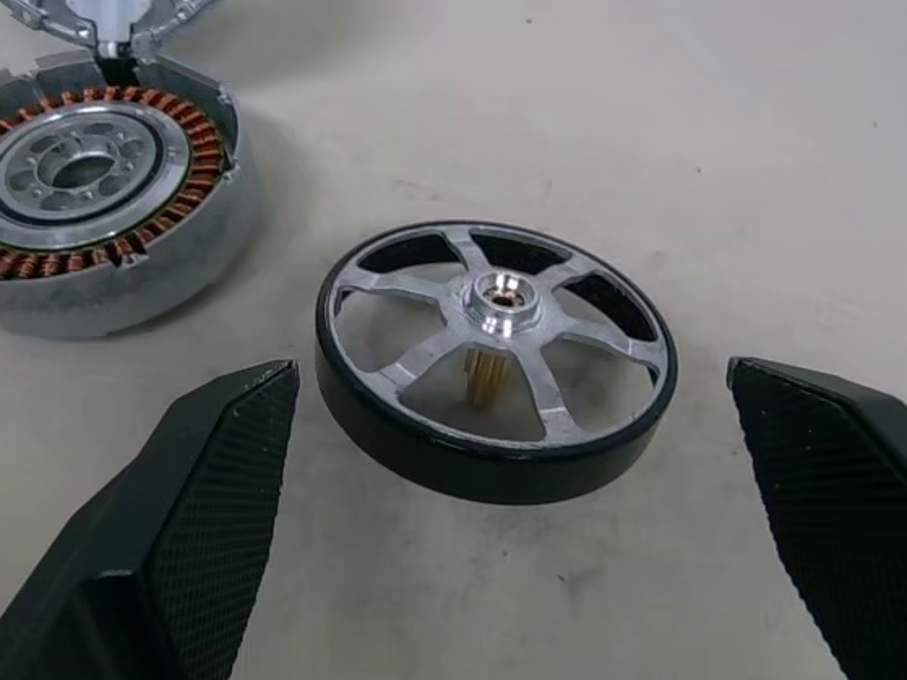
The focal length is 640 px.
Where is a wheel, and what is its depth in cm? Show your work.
Position in the image: (503, 310)
Edge pixels: (317, 351), (675, 374)
Span in the image = √((675 - 317)² + (374 - 351)²) = 359 px
Physical span ≈ 7.7 cm
Depth = focal length · physical span / span in the image = 640 · 7.7 / 359 = 13.7 cm
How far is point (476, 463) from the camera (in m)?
0.12
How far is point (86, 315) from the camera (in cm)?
15.4
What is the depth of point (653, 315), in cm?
15.3
